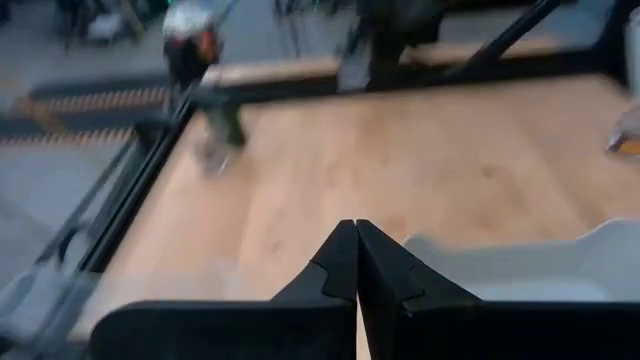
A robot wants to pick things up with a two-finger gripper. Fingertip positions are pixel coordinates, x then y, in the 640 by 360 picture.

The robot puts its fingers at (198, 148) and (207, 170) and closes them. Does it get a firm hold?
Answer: Yes

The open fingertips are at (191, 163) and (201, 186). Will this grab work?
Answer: No

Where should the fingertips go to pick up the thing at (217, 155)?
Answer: [[185, 164], [234, 147]]

